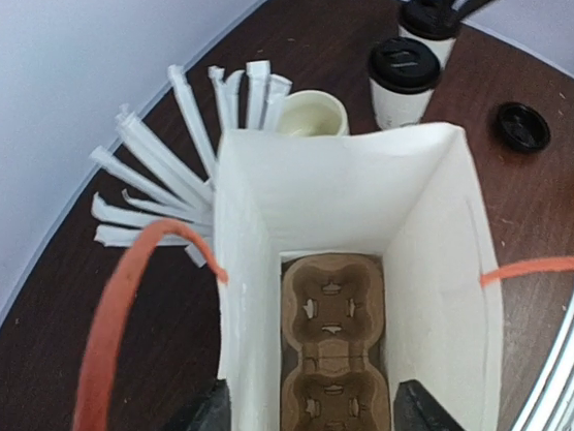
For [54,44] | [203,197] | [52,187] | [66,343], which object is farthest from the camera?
[52,187]

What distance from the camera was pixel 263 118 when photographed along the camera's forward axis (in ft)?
0.90

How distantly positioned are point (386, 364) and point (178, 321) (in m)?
0.26

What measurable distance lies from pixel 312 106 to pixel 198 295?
274 mm

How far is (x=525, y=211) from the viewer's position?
0.38m

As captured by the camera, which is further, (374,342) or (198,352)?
(198,352)

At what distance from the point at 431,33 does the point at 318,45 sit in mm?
222

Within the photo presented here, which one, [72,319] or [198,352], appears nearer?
[198,352]

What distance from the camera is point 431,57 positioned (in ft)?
1.14

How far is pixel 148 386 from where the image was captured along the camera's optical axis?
1.263 feet

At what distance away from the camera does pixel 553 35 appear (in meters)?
0.46

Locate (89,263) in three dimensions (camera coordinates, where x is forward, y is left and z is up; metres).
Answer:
(0.467, 0.300, -0.071)

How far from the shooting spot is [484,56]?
49.1cm

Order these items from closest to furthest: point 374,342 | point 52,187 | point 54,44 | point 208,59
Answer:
point 374,342
point 54,44
point 52,187
point 208,59

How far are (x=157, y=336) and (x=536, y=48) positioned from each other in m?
0.83

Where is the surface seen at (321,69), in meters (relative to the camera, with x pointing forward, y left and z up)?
(0.527, -0.054, 0.235)

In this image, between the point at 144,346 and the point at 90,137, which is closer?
the point at 144,346

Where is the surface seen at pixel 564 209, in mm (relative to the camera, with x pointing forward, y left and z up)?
(370, -378, 9)

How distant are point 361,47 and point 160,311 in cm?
51.4

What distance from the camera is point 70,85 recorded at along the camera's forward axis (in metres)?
0.44

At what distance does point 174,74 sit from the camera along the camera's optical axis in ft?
0.88

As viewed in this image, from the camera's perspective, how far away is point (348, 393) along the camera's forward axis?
0.34 meters

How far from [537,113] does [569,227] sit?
0.584 feet
